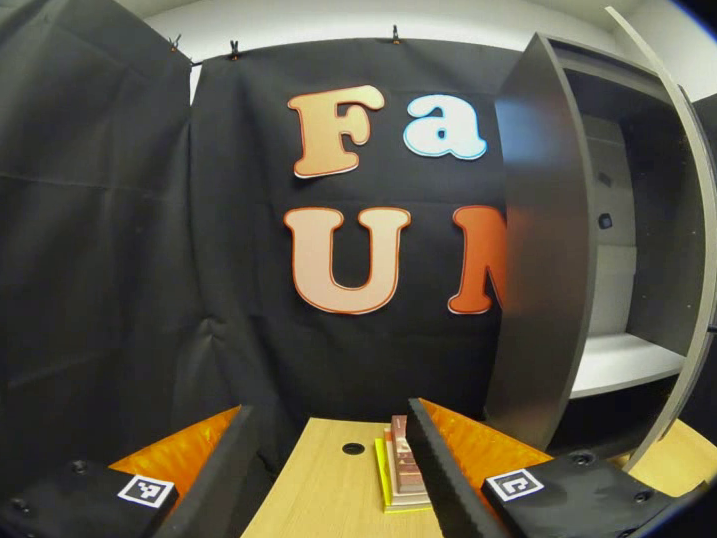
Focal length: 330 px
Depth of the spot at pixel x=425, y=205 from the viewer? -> 0.794 m
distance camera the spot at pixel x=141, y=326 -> 0.571 m
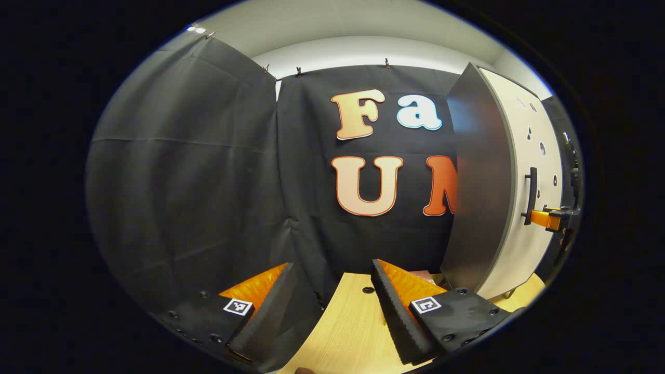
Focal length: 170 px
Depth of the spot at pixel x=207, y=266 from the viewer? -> 0.355 m
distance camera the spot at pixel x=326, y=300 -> 0.873 m
